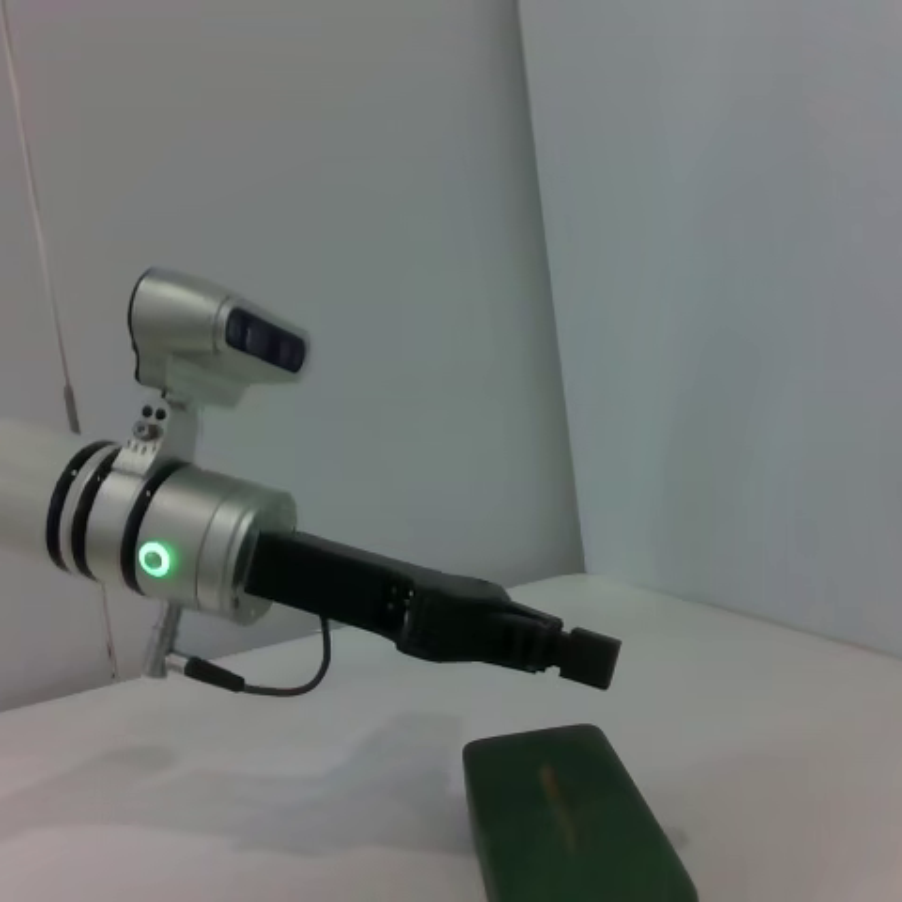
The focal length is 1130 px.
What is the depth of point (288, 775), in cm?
61.5
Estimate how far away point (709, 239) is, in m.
0.75
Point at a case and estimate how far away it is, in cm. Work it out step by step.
Pixel: (574, 827)
Edges: (471, 835), (650, 811)
Span in the image = sqrt((650 - 471)**2 + (835 - 811)**2) = 181 px
Physical span ~ 6.9 cm
Depth = focal length * physical span / span in the image = 1130 * 6.9 / 181 = 43.1 cm
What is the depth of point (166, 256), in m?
0.80
